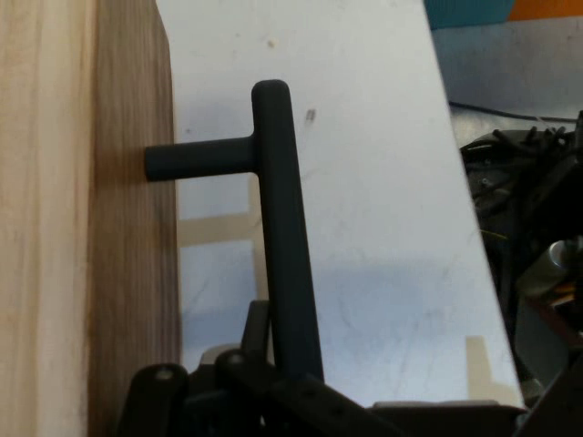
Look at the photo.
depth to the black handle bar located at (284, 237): 16.3cm
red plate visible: nope
